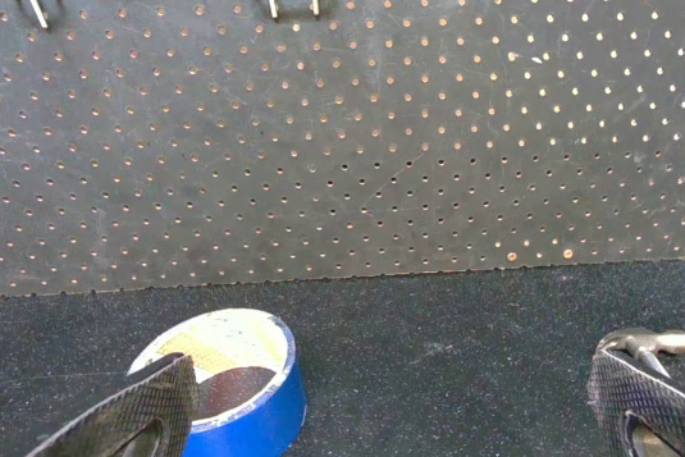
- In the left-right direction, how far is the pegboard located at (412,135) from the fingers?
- 0.9 centimeters right
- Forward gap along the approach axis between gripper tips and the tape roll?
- 13.9 centimeters
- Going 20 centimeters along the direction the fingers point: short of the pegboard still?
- yes
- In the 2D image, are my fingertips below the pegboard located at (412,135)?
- yes
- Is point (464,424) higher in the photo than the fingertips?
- no
